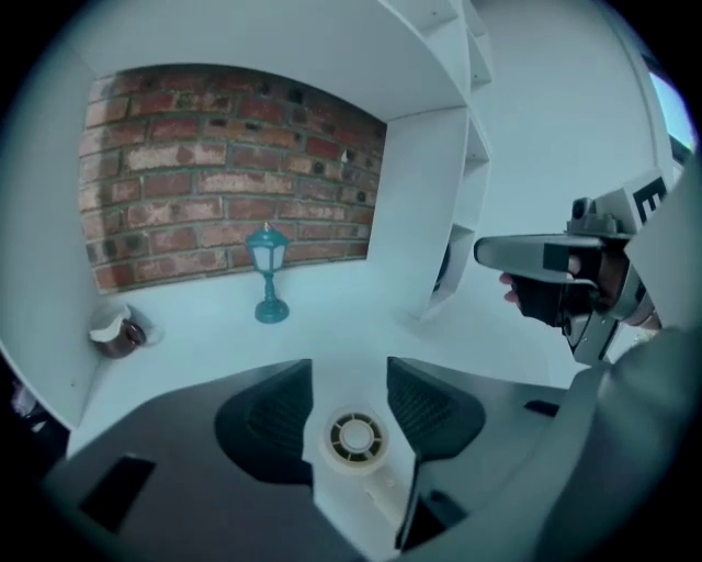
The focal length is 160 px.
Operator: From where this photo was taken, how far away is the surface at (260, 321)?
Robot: 32.9 centimetres
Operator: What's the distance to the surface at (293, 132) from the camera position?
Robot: 33.2 centimetres
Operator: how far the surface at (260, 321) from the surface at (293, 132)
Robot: 47.1 centimetres
